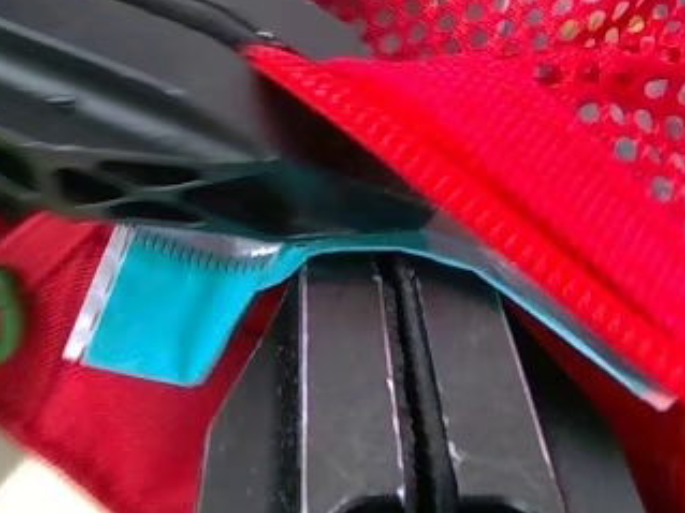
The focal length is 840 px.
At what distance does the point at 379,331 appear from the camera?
0.070 meters

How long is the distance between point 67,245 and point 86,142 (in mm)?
51

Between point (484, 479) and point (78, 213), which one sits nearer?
point (484, 479)

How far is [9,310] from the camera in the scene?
123 mm

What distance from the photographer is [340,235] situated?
8.2 centimetres

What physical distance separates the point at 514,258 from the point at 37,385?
8.4 centimetres

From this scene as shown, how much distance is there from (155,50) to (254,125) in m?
0.012

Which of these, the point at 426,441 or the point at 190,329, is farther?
the point at 190,329

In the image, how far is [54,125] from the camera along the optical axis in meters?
0.075

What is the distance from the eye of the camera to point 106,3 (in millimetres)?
78

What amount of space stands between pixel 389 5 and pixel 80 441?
0.264 feet

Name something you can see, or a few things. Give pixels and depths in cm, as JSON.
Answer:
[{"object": "teal packet", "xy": [177, 308], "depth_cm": 9.5}]

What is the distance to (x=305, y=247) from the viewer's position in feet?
0.286

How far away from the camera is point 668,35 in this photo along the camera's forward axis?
116 mm

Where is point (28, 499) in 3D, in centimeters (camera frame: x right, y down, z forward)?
(-4.6, 3.5, 12.2)

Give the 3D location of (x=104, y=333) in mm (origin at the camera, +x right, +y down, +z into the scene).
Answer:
(-27, 9, 94)

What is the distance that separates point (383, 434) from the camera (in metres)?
0.063

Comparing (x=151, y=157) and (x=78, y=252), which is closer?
(x=151, y=157)
